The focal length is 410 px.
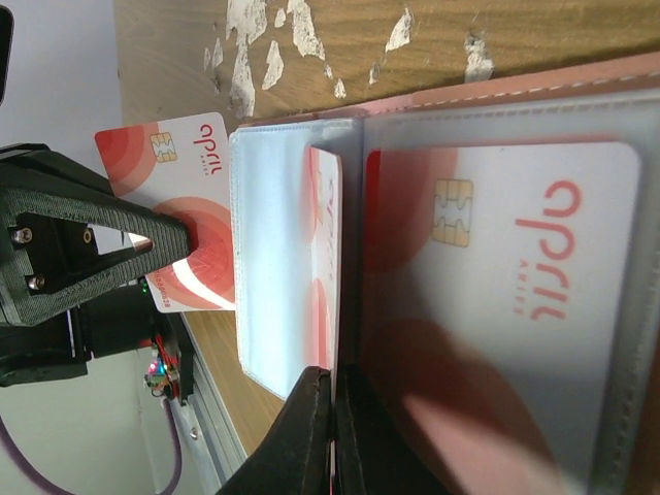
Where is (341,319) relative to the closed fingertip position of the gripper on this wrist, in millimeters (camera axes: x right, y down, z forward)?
(2, -15, 10)

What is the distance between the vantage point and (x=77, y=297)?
0.560ft

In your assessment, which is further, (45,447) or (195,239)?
(45,447)

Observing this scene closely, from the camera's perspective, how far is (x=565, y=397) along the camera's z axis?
0.205ft

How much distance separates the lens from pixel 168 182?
0.166 m

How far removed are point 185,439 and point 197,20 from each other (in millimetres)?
360

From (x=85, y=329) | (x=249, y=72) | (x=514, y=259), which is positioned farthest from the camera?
(x=85, y=329)

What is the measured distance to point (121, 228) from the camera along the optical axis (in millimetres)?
164

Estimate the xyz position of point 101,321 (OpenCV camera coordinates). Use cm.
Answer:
(-19.9, 6.3, 34.7)

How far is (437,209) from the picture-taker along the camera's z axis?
7.7 cm

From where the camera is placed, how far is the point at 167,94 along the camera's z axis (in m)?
0.285

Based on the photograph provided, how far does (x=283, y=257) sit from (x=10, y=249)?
0.115m

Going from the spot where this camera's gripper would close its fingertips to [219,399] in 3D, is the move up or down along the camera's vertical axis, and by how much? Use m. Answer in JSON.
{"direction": "down", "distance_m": 0.068}

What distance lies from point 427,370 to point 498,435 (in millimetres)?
18

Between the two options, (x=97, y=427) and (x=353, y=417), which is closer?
(x=353, y=417)

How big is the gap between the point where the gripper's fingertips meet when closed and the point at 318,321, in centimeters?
2.2

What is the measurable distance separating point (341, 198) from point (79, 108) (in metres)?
0.578

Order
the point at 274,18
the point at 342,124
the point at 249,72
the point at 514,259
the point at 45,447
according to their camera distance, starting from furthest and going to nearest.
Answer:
the point at 45,447 → the point at 249,72 → the point at 274,18 → the point at 342,124 → the point at 514,259

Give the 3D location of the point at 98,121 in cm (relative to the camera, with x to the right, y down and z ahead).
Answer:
(-31.9, -17.5, 54.6)

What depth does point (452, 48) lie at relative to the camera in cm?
7.7

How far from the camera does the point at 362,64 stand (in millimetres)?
101

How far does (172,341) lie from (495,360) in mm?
319

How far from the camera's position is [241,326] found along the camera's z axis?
155 millimetres

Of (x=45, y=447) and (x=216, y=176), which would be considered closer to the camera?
(x=216, y=176)

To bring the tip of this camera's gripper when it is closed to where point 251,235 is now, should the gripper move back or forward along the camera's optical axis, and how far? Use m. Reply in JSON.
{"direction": "forward", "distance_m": 0.045}

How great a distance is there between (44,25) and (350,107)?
0.552 metres

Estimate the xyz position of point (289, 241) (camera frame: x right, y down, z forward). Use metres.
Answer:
(-0.013, -0.002, 0.122)
